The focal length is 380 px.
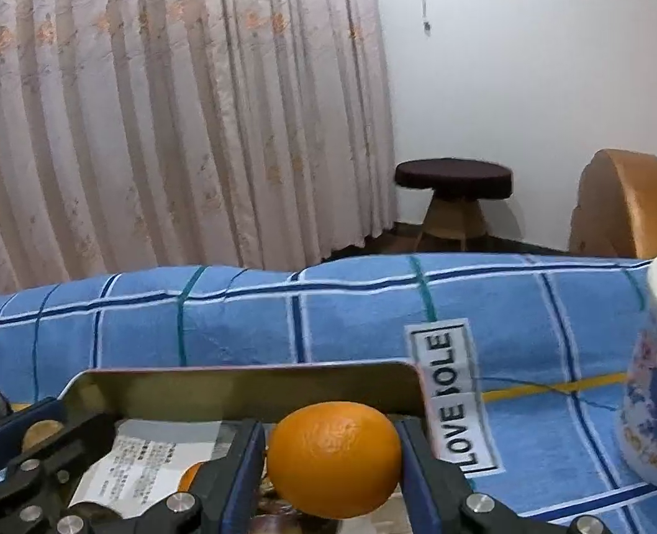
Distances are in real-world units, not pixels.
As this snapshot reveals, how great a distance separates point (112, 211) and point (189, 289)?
1.02m

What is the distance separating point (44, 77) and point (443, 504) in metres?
1.25

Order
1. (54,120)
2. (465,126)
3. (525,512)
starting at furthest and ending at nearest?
(465,126) → (54,120) → (525,512)

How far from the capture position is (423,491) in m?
0.07

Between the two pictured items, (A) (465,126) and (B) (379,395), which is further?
(A) (465,126)

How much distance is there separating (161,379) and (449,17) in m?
2.40

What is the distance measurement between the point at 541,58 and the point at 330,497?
233.3cm

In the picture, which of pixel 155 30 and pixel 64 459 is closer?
pixel 64 459

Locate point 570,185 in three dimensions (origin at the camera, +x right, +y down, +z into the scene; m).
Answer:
(1.392, -0.530, 1.872)

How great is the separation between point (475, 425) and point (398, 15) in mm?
2467

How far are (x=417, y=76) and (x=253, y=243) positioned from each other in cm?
150.4

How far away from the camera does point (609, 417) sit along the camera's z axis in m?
0.17

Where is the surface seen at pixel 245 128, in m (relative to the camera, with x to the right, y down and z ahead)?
(-0.315, -0.548, 1.393)

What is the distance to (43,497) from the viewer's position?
72 millimetres

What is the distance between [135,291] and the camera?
251 millimetres

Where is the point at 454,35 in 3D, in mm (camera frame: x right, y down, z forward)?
(723, -1401, 1866)

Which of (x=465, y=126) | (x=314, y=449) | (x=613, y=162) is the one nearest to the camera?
(x=314, y=449)

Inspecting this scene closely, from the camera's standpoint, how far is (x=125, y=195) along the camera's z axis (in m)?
1.06

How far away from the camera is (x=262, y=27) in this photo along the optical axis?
136.3 cm

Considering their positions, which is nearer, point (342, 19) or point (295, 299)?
point (295, 299)

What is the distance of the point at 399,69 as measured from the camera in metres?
2.13

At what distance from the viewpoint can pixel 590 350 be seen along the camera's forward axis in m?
0.19

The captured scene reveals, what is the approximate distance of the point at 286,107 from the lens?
5.182ft
